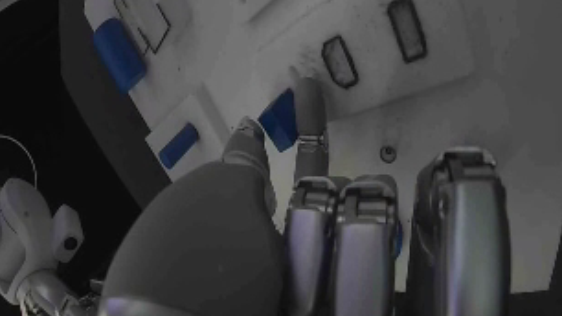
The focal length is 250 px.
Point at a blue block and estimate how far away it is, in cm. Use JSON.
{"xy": [114, 43], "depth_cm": 20.5}
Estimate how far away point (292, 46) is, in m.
0.129
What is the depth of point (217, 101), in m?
0.197
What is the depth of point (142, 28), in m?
0.181
